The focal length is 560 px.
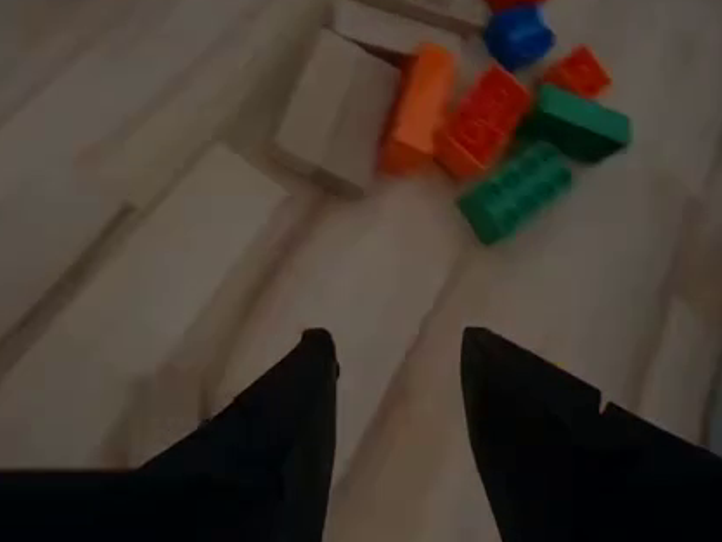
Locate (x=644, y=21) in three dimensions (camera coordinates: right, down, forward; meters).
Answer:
(0.212, -0.186, 0.415)

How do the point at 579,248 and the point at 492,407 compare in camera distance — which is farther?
the point at 579,248

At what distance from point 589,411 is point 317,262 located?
0.209 metres

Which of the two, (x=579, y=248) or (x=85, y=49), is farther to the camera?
(x=579, y=248)

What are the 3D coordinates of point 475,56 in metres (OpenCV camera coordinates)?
(0.070, -0.131, 0.341)

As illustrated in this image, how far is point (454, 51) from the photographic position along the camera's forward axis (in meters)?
0.316

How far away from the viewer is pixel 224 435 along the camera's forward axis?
0.065m

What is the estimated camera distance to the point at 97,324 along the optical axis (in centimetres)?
23.1

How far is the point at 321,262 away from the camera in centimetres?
27.4

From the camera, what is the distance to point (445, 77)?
291 millimetres

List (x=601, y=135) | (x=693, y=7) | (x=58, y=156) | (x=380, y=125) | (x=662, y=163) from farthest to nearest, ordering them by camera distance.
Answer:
(x=693, y=7) > (x=662, y=163) > (x=601, y=135) > (x=380, y=125) > (x=58, y=156)

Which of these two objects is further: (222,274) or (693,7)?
(693,7)

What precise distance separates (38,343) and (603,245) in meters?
0.307

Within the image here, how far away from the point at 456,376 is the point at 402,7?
20.1cm

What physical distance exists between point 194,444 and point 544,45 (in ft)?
1.128

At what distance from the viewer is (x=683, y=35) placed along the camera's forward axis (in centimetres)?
42.8

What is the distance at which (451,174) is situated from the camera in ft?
1.031

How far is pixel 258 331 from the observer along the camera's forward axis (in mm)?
255

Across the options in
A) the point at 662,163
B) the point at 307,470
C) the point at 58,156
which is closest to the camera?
the point at 307,470

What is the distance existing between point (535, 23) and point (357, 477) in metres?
0.281

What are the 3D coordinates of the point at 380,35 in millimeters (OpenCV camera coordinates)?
(10, -127, 300)

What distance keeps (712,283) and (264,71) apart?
317 mm

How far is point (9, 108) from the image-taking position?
9.38 inches
